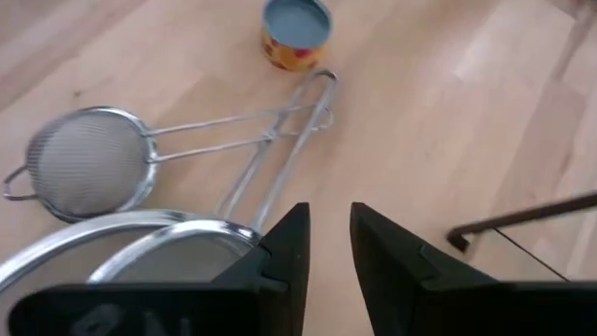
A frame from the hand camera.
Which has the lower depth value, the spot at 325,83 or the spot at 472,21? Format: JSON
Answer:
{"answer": "spot at 325,83"}
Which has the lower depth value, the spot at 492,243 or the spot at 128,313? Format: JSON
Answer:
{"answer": "spot at 128,313"}
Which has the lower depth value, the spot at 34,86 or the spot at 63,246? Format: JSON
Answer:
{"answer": "spot at 63,246"}
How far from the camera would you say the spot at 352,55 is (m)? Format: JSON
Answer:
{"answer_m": 0.316}
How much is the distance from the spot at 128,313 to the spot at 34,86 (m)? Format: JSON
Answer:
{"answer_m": 0.308}
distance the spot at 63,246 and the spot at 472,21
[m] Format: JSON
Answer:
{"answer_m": 0.441}
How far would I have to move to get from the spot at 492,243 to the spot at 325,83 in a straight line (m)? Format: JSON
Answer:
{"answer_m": 0.193}
